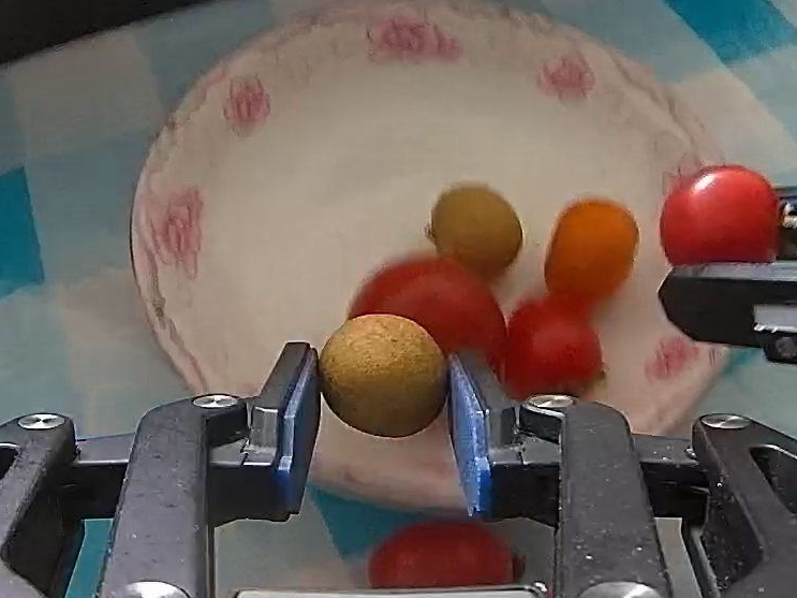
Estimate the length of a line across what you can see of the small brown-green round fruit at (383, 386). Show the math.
Physical span ≈ 2.3 cm
Edge pixels: (383, 315), (383, 436)
Span in the image = 436 - 315 = 121 px
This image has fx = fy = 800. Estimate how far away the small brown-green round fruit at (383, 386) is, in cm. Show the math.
Depth = focal length * physical span / span in the image = 800 * 2.3 / 121 = 15.2 cm
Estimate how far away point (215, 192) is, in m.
0.25
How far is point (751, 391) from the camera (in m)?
0.23
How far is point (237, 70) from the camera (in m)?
0.27
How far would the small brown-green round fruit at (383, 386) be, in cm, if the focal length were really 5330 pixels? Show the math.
Depth = focal length * physical span / span in the image = 5330 * 2.3 / 121 = 101.3 cm
